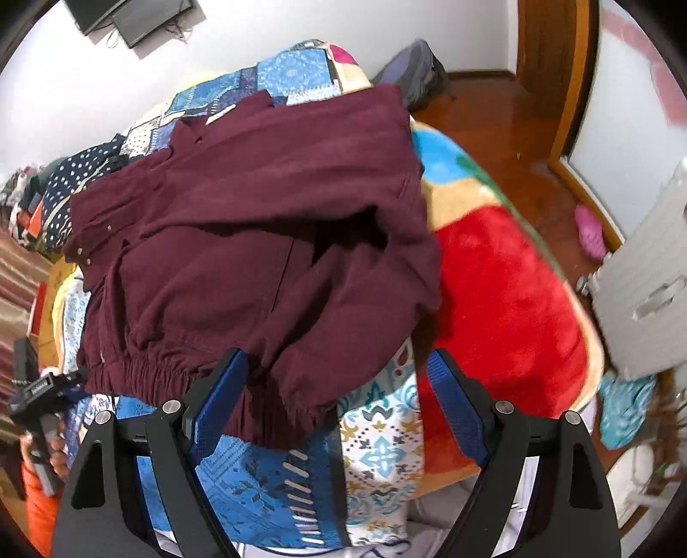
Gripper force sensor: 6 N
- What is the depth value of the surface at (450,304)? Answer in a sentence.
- The camera sees the surface at (450,304) at a depth of 14.5 cm.
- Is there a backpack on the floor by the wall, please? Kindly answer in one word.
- Yes
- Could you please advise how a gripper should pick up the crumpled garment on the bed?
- Pinch a raised fold of the fabric gently and lift slowly, so that the bedding underneath isn't caught as well.
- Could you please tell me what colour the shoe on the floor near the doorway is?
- Pink or magenta
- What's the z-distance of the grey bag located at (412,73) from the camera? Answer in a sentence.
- In camera coordinates, the grey bag located at (412,73) has a depth of 96.8 cm.
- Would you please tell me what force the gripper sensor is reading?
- The gripper force sensor is reading 6 N.
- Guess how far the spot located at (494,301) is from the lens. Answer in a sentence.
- The distance between the lens and the spot located at (494,301) is 13.8 cm.
